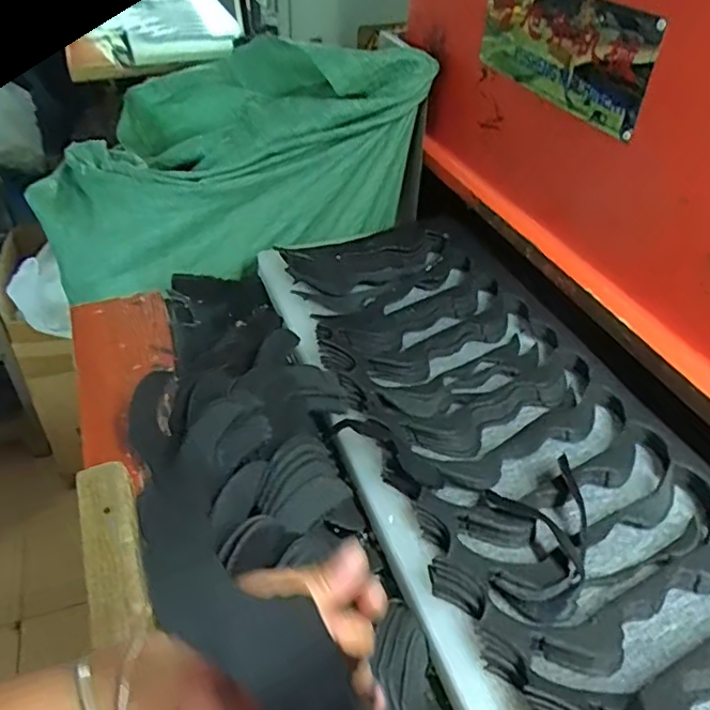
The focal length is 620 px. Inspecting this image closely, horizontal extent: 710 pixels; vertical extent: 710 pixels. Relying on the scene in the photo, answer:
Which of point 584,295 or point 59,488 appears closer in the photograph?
point 584,295

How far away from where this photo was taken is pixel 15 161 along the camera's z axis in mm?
1663

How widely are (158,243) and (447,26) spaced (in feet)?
1.56

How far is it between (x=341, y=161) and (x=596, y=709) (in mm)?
670

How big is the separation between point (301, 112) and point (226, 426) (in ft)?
1.55

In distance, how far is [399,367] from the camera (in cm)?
65.3

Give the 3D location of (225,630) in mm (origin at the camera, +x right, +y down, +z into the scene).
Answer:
(-59, 124, 280)

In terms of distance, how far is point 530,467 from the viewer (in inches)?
22.69

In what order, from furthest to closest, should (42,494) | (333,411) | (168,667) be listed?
(42,494), (333,411), (168,667)

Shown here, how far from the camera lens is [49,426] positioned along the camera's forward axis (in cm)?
152.1

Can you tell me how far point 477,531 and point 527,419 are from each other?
15.1 centimetres

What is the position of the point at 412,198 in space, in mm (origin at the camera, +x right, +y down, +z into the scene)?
(86, -236, 933)

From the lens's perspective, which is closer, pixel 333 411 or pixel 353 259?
pixel 333 411

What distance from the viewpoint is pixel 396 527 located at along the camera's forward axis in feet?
1.74

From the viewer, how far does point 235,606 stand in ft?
0.92

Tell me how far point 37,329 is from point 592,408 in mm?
1112

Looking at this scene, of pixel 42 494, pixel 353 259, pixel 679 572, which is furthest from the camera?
pixel 42 494

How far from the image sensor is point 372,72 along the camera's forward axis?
79.2 cm

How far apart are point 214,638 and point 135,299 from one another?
539mm

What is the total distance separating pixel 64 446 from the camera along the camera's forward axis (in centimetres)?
157.2

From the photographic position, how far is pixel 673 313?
56.6cm

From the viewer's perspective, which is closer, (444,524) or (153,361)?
(444,524)

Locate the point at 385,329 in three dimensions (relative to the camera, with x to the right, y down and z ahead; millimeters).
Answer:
(34, -28, 700)
